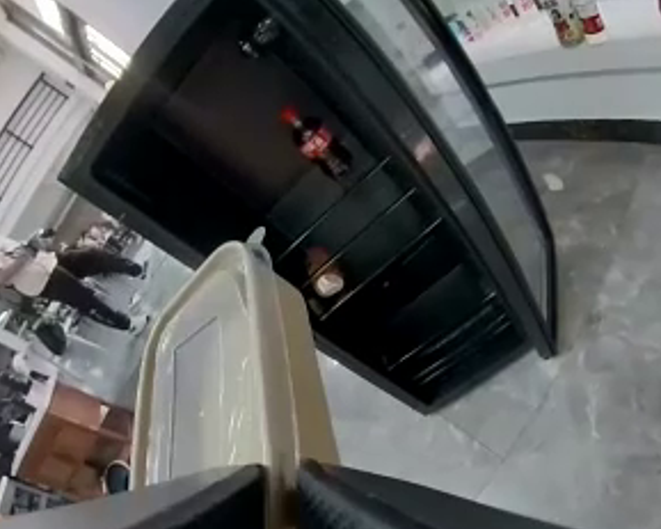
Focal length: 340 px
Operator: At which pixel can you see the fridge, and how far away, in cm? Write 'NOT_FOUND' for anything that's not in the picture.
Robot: (296, 195), 68 centimeters
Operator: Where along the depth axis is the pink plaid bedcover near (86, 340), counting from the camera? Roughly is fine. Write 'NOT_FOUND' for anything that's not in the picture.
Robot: NOT_FOUND
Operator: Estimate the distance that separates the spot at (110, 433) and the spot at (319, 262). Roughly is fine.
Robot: approximately 229 centimeters
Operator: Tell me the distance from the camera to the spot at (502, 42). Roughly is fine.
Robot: approximately 120 centimeters
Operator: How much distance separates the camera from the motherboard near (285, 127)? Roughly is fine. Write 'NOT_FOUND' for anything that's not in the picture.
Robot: NOT_FOUND
